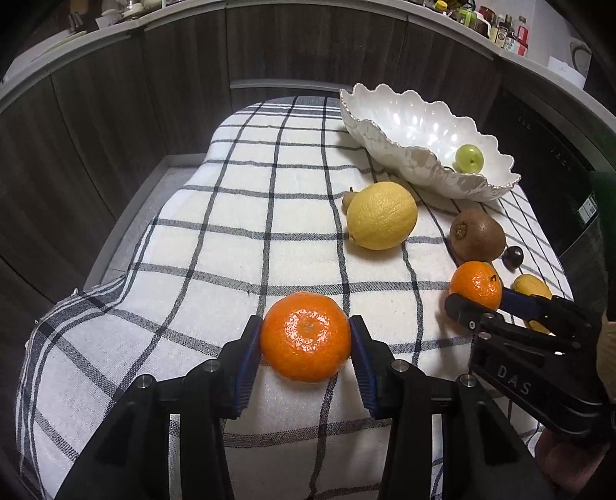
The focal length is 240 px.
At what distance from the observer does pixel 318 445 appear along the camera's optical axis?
0.113 meters

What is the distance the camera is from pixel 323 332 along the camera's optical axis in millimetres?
102

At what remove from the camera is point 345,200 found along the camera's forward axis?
21.8cm

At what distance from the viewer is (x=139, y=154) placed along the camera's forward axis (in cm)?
74.2

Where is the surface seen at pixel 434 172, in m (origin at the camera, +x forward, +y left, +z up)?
(0.202, -0.130, 0.091)

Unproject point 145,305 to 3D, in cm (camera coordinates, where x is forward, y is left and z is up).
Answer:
(14.7, 12.1, -3.3)

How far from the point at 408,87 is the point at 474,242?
2.573 feet

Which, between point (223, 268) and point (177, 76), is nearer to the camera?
point (223, 268)

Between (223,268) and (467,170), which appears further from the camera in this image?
(467,170)

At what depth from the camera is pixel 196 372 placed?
7.2 cm

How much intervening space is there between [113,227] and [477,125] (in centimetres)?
150.5

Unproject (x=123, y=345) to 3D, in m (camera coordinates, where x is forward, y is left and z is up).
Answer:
(0.115, 0.121, -0.056)

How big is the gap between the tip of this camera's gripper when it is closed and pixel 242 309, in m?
0.055

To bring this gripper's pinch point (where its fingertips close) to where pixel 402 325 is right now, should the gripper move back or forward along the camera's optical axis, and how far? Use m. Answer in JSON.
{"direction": "forward", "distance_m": 0.034}

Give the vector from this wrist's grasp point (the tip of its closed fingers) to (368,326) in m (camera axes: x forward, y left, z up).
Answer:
(0.033, -0.046, -0.012)

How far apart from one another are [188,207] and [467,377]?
25.6cm

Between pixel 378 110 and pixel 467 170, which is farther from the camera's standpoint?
pixel 378 110

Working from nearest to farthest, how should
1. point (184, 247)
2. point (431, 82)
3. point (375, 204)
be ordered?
point (375, 204) → point (184, 247) → point (431, 82)

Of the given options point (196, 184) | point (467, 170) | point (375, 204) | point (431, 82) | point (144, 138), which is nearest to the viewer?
point (375, 204)

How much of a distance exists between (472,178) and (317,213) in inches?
6.47

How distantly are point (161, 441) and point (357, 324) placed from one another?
3.84 inches

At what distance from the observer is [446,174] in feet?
0.646

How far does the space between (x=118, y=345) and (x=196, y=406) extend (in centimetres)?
10.9

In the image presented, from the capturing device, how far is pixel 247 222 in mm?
210

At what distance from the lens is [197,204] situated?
22.0cm

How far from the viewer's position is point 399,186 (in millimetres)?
178

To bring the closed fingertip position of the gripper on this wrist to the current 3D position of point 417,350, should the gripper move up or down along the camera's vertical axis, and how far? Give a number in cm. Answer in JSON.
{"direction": "down", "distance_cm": 3.1}
